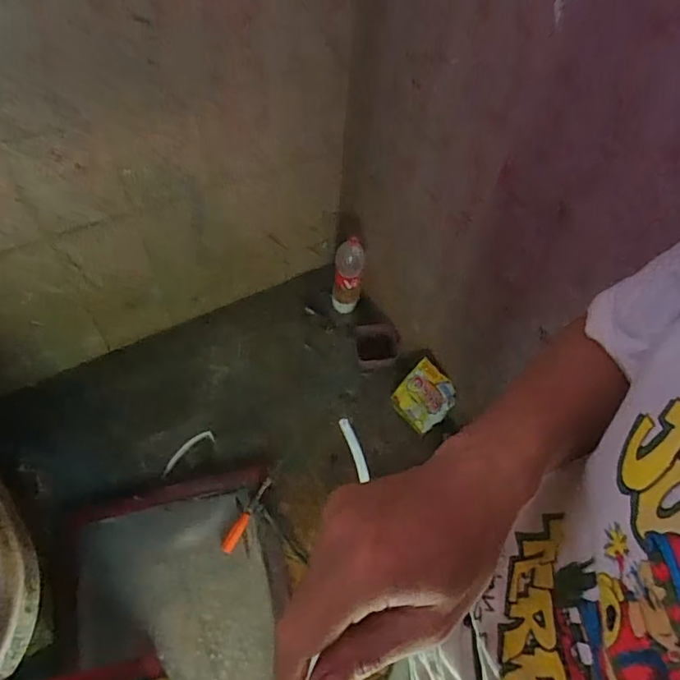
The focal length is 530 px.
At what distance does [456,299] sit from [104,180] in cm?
81.9

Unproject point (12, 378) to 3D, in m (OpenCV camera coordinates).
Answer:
(-0.870, 0.102, 1.398)

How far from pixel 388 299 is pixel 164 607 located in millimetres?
1027

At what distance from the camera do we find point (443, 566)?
239mm

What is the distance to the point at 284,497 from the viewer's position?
53.86 inches

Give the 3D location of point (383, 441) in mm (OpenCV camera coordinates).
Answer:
(127, 299, 1551)

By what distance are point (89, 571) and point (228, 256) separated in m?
0.881

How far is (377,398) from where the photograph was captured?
59.69 inches

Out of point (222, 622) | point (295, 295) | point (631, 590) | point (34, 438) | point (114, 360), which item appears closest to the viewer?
point (631, 590)

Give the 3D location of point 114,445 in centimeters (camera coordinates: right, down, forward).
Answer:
(-60.8, 28.4, 141.6)

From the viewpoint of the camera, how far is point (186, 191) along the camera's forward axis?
1263mm

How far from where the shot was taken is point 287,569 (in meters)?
1.292

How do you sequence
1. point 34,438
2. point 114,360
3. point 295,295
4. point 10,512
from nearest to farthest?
point 10,512, point 34,438, point 114,360, point 295,295

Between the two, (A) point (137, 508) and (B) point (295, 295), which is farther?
(B) point (295, 295)

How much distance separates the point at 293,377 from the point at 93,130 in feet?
2.673

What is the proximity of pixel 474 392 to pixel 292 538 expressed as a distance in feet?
1.944

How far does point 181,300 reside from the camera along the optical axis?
1.585 metres

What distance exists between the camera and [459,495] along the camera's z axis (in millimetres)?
270

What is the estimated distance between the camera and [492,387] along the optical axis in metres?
1.284

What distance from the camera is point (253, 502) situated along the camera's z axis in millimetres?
1349

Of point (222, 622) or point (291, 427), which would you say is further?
point (291, 427)

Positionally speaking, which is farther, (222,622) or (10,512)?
(222,622)

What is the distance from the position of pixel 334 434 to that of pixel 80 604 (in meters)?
0.728
